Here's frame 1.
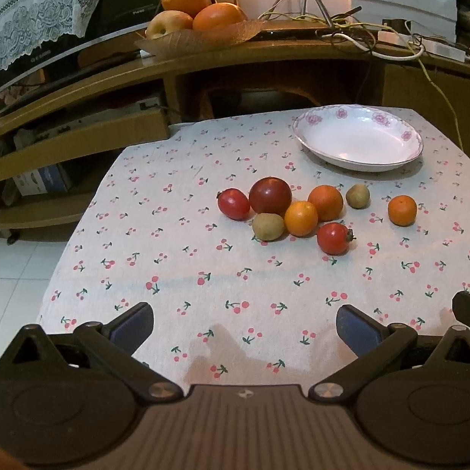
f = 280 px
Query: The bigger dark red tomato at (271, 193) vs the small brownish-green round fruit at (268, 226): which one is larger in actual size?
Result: the bigger dark red tomato
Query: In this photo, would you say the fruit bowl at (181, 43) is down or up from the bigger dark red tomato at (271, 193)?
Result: up
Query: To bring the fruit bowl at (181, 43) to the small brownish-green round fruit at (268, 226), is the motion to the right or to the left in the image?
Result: right
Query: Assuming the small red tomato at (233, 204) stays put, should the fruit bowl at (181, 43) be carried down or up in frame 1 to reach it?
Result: down
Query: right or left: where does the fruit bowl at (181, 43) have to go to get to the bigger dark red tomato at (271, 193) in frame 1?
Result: right
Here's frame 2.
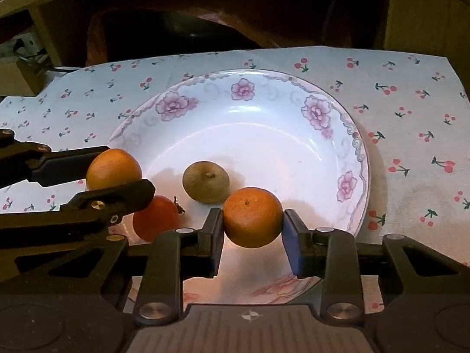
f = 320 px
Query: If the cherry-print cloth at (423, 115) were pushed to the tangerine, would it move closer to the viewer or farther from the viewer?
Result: closer
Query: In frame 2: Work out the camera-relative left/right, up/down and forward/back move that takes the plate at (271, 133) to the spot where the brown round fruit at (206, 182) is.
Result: 4.2cm left, 3.1cm down, 3.9cm back
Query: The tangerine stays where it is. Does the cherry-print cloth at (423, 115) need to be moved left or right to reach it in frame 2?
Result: left
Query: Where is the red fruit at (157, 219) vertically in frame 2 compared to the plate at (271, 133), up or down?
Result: down
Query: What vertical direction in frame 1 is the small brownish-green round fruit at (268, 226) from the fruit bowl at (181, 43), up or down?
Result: down
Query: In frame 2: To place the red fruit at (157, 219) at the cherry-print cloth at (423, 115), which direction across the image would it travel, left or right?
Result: right
